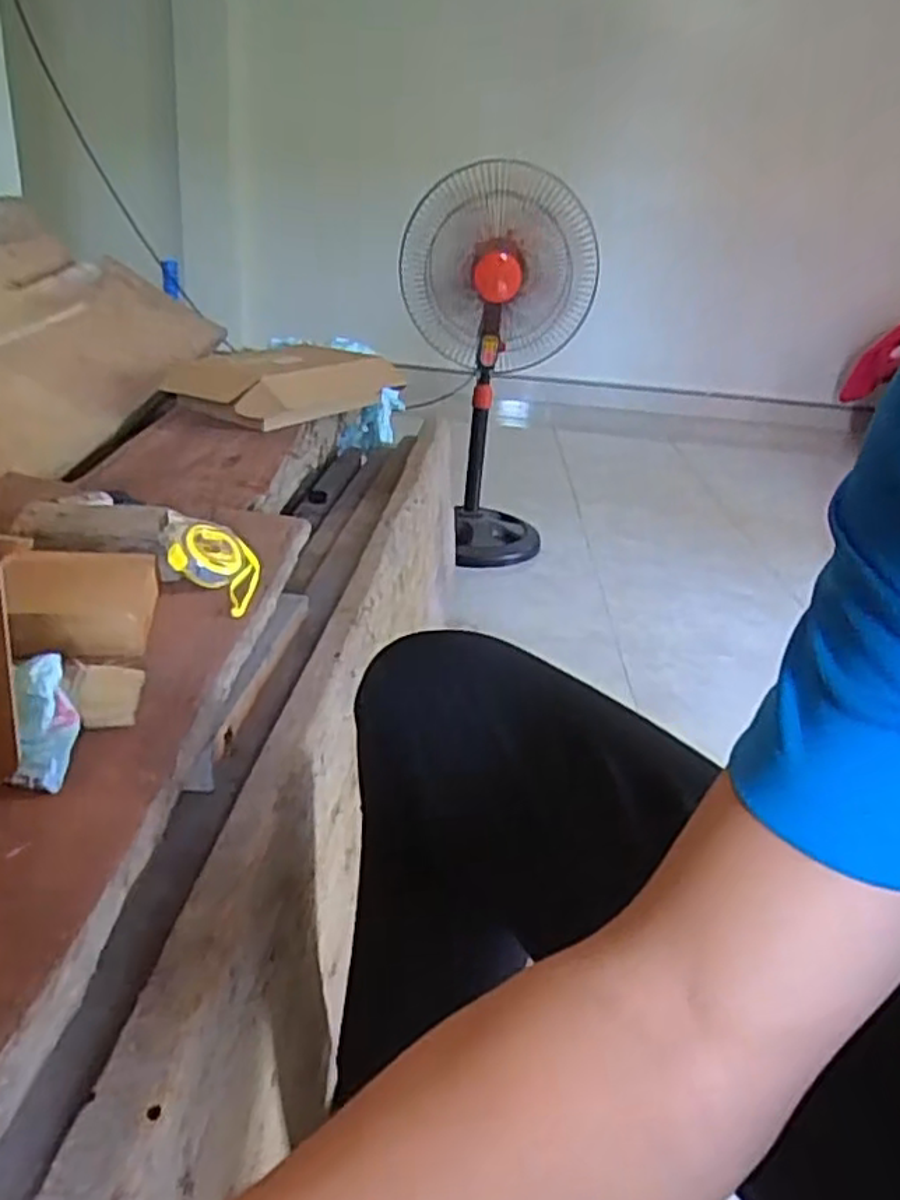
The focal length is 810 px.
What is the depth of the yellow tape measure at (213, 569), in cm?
73.8
